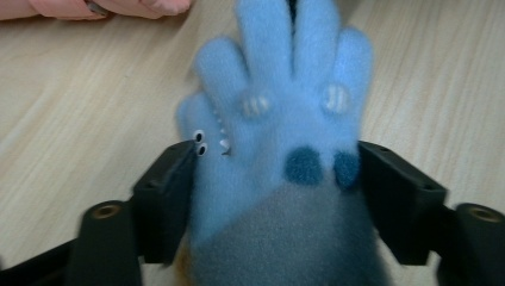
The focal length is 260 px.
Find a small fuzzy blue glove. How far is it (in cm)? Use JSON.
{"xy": [281, 227], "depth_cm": 7.1}
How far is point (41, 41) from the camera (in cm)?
12.6
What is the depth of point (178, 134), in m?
0.11
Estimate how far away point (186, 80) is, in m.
0.12
